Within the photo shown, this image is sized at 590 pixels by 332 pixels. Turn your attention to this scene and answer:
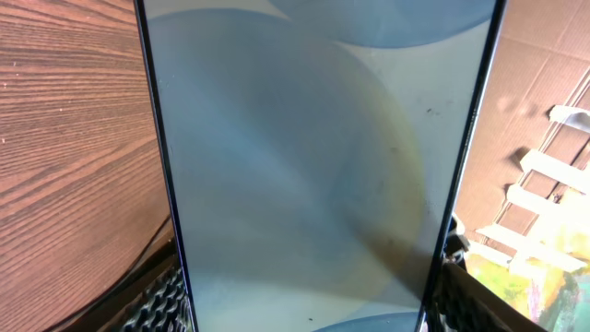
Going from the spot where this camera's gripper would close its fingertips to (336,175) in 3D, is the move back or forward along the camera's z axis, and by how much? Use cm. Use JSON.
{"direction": "back", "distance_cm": 1.8}

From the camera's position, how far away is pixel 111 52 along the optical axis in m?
0.249

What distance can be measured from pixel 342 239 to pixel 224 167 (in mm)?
39

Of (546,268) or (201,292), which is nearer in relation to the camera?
(201,292)

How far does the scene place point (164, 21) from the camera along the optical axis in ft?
0.209

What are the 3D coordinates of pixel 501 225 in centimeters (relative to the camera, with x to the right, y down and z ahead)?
(65.1, 18.6, 93.6)

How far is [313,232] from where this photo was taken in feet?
0.278

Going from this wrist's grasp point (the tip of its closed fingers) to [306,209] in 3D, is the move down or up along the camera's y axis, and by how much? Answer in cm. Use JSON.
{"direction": "up", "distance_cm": 2.2}

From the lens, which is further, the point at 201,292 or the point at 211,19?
the point at 201,292

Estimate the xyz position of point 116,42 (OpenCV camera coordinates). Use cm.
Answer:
(-15.1, -10.5, 25.1)

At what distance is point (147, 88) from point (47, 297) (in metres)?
0.220

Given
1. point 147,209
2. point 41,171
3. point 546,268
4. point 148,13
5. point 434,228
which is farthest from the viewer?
point 546,268

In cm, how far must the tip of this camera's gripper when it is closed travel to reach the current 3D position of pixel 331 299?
1.5

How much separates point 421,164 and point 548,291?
1261 mm

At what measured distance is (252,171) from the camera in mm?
77

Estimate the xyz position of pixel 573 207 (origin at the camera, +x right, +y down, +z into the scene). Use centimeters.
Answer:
(81.7, 12.2, 87.0)

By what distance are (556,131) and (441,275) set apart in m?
1.006

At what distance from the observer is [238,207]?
0.081 metres

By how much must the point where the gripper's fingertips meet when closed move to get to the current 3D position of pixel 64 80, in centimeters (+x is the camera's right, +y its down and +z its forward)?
(-17.0, -9.7, 12.4)

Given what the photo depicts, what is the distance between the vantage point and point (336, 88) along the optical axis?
6.9 centimetres

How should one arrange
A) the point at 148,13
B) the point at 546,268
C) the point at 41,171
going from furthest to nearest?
the point at 546,268, the point at 41,171, the point at 148,13

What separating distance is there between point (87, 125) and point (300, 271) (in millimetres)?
251

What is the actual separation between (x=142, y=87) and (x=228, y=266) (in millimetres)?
272

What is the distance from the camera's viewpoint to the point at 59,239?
0.878 feet

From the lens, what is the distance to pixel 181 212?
82mm

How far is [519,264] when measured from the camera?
0.962 m
